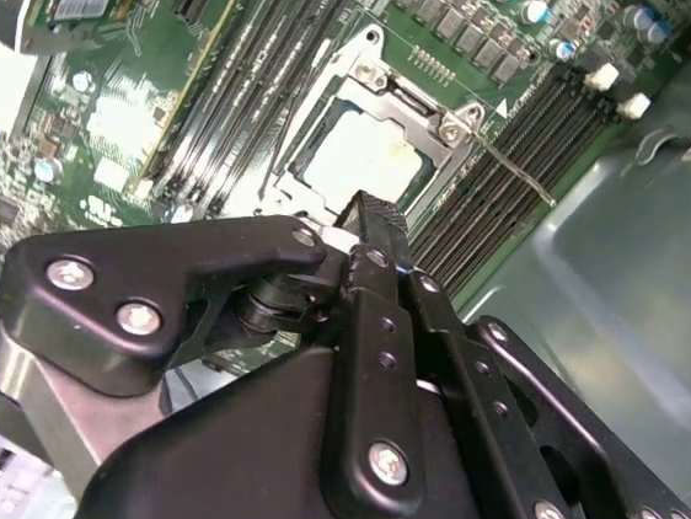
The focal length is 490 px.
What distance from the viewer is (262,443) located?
6.7cm

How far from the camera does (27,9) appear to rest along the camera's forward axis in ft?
0.429

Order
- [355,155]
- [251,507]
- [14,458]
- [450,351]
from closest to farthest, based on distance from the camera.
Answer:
[251,507]
[450,351]
[355,155]
[14,458]

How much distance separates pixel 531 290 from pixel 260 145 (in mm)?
143

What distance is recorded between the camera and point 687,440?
13.6 centimetres

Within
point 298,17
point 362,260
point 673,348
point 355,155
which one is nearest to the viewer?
point 362,260

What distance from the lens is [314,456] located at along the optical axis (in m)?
0.070

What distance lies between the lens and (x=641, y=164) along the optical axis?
20.9cm

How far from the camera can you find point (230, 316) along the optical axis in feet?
0.366

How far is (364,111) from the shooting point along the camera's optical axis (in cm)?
21.1

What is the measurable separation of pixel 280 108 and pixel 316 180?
35 mm

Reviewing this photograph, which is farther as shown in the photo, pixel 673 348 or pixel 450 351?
pixel 673 348

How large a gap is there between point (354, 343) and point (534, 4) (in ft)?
0.571

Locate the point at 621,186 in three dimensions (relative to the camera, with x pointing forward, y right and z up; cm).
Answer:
(21.8, 12.3, 3.3)

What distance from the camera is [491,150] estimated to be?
0.226 meters

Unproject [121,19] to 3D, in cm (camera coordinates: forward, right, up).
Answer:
(18.9, -8.9, 9.6)

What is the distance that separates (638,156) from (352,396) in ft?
0.647

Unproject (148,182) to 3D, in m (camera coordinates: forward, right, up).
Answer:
(0.209, -0.086, 0.033)

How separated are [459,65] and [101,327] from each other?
189 millimetres

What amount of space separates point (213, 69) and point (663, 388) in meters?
0.202

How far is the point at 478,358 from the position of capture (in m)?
0.102

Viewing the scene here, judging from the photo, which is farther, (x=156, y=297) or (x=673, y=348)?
(x=673, y=348)

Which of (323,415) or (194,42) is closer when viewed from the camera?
(323,415)
